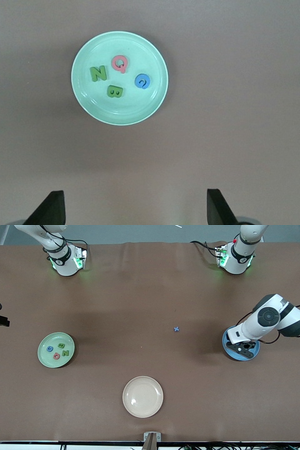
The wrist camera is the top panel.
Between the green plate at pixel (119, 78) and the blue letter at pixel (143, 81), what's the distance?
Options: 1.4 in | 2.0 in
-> 2.0 in
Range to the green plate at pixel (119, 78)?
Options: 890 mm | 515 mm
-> 515 mm
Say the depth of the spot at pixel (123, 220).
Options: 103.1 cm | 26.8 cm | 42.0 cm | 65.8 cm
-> 65.8 cm
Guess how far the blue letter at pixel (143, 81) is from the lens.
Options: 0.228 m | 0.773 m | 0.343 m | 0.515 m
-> 0.515 m
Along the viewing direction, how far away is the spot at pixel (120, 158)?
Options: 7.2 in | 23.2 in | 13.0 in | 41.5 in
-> 23.2 in
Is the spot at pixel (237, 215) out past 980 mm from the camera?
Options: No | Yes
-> No
